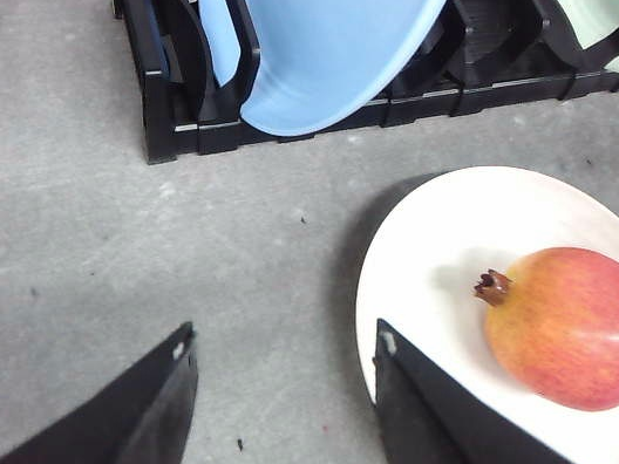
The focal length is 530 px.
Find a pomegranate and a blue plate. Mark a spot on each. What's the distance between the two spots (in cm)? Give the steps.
Pomegranate: pixel (568, 307), depth ≈ 24.4 cm
Blue plate: pixel (346, 2), depth ≈ 26.6 cm
Gap across the image ≈ 17.8 cm
Depth gap = 26.6 - 24.4 = 2.2 cm
Straight-line distance = √(gap across the image² + depth gap²) = √(17.8² + 2.2²) = 17.9 cm
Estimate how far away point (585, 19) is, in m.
0.40
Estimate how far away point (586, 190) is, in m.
0.37
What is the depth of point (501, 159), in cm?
36.6
